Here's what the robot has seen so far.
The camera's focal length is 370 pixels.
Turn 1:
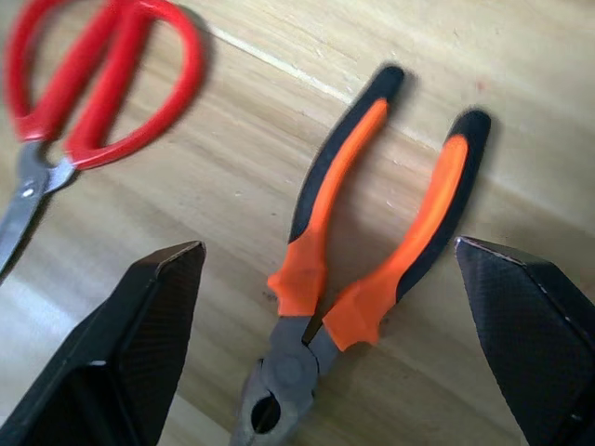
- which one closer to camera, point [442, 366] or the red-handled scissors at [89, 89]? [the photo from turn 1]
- Point [442, 366]
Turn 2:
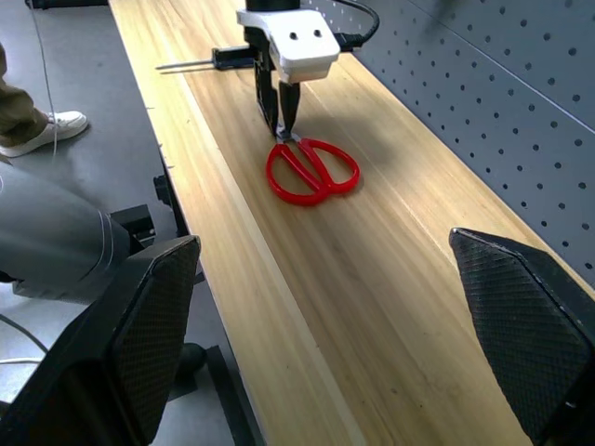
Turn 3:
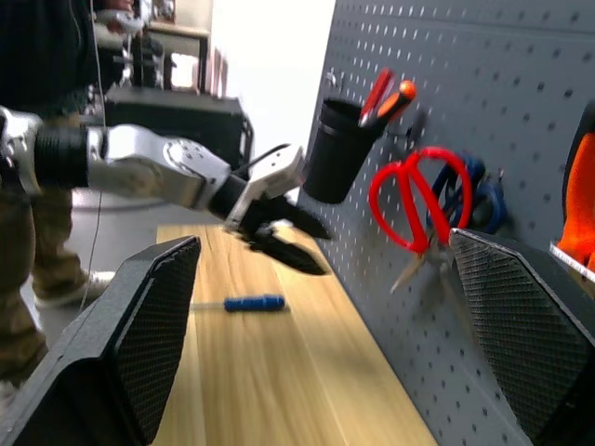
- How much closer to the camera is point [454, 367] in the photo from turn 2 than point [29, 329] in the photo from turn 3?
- 0.755 m
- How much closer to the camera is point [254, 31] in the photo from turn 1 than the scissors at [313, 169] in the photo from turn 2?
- 0.203 m
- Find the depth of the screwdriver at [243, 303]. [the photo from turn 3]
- 0.514 m
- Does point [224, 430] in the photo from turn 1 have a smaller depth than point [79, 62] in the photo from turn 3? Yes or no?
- Yes
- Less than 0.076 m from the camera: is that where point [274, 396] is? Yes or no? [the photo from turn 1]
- No
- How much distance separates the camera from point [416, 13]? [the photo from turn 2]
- 0.393 m
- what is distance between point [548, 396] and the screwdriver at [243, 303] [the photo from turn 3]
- 0.469 m
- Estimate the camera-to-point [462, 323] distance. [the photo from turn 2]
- 0.268 m
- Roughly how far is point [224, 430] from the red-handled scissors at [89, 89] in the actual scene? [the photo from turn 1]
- 0.149 m
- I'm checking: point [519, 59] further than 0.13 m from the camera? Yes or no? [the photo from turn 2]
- Yes
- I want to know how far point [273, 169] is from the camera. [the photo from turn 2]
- 0.355 m
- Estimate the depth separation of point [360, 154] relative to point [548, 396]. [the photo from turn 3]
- 0.354 m
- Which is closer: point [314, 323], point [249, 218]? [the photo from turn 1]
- Point [314, 323]
